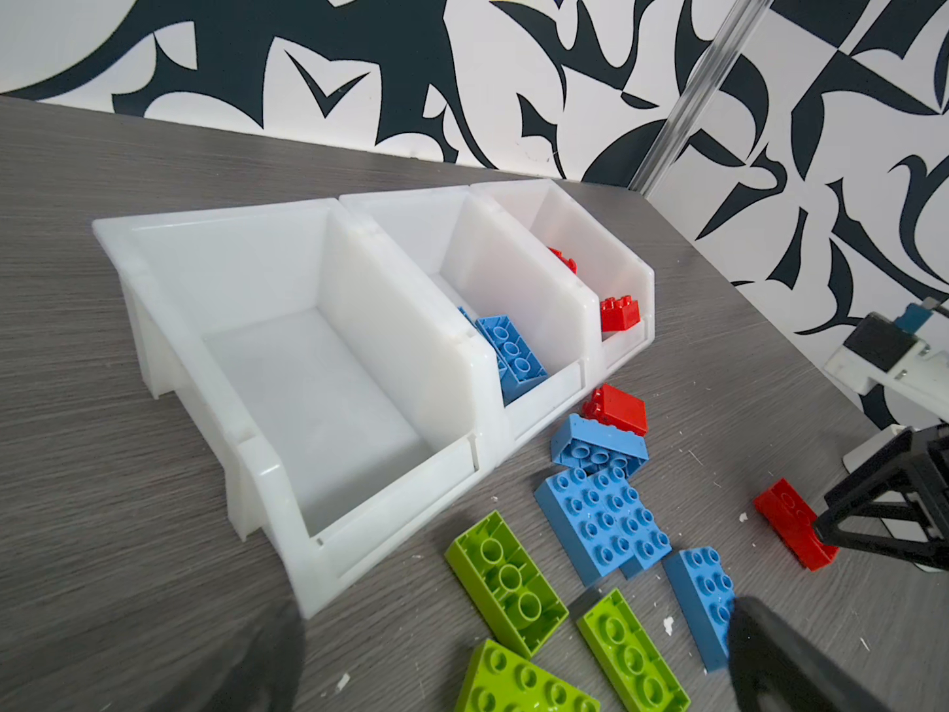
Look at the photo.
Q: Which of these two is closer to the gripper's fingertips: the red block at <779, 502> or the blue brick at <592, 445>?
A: the blue brick
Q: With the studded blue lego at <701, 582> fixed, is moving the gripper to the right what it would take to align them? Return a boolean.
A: true
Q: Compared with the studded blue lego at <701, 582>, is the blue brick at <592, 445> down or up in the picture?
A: up
